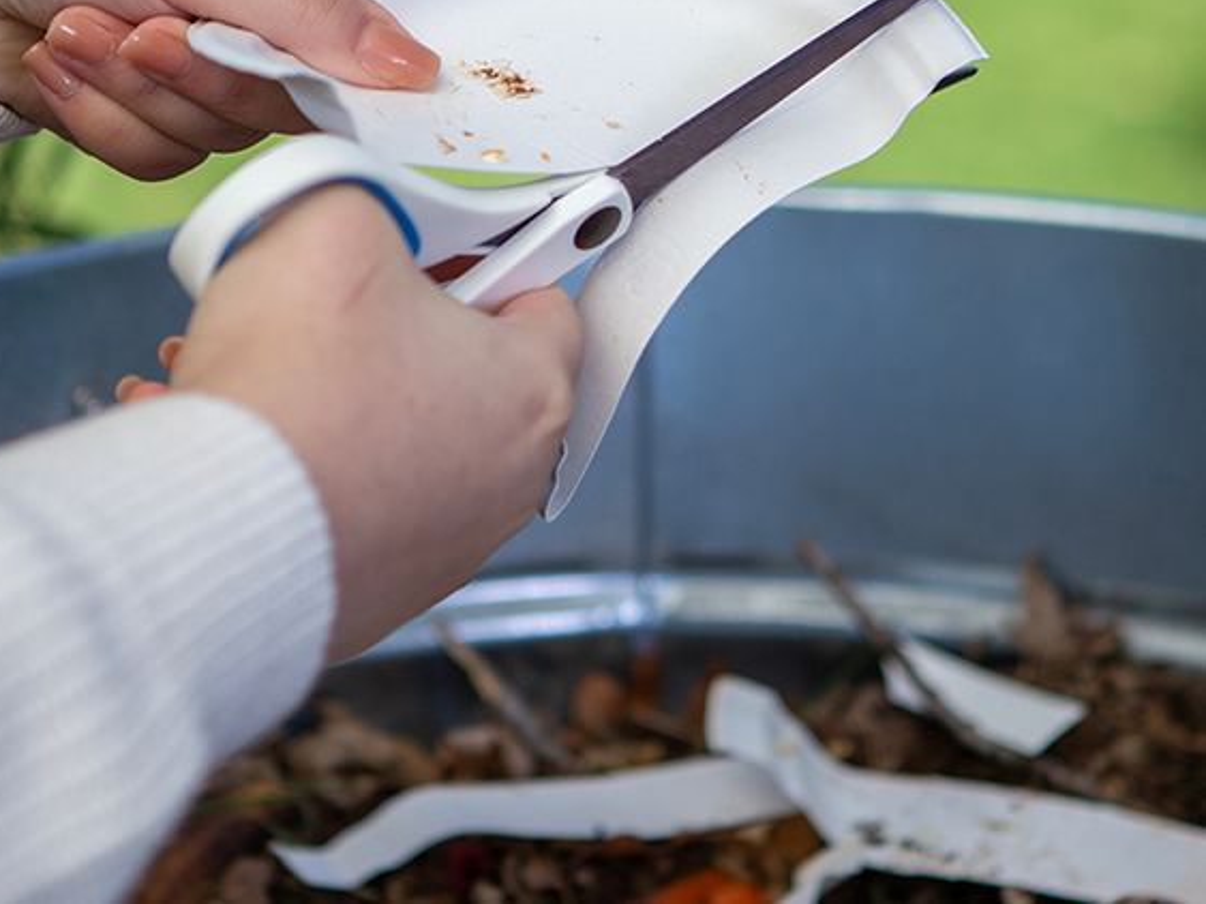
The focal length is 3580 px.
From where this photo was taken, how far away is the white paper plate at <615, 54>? ~0.882m.
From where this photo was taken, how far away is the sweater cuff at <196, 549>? ~0.707m.
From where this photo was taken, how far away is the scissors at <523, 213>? ~0.805m.
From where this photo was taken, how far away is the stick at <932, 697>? ~1.005m.
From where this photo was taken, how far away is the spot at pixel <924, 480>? ~1.043m.
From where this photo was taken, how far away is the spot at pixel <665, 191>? ~0.840m.
